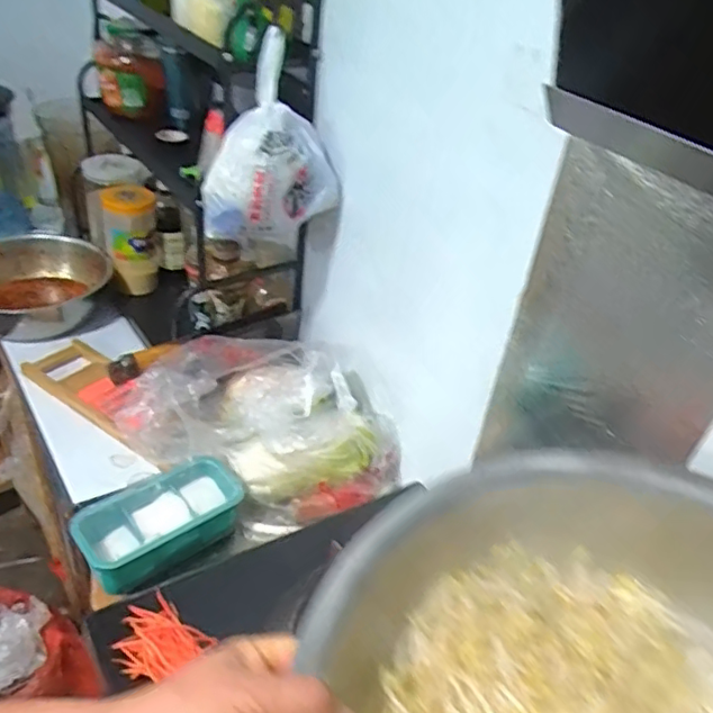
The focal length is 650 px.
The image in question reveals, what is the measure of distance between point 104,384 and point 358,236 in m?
0.445

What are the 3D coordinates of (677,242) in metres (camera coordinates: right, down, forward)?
(0.250, -0.089, 0.504)

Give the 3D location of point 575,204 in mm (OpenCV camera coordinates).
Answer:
(186, -130, 551)

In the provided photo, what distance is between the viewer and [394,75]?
888 millimetres

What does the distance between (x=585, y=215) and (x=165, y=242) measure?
82.9 cm

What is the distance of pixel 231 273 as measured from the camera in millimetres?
958

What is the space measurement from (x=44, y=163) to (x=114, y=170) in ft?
1.198

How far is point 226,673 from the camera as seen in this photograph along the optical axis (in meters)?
0.299

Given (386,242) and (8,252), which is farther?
(8,252)

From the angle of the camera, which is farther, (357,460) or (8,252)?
(8,252)

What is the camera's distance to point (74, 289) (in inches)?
44.19

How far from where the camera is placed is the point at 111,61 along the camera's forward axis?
1.032 meters

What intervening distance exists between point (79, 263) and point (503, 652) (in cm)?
104.3

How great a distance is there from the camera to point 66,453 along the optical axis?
0.883m

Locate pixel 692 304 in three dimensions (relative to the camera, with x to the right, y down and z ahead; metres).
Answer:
(0.260, -0.041, 0.502)

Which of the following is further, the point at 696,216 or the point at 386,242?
the point at 386,242

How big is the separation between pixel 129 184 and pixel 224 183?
17.90 inches

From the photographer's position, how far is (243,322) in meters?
0.970

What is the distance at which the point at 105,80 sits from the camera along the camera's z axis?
1.077m

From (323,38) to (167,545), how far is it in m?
0.636

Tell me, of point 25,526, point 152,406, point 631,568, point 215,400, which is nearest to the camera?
point 631,568

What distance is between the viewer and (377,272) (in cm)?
98.3

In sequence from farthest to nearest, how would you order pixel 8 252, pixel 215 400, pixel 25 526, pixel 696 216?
pixel 25 526 → pixel 8 252 → pixel 215 400 → pixel 696 216
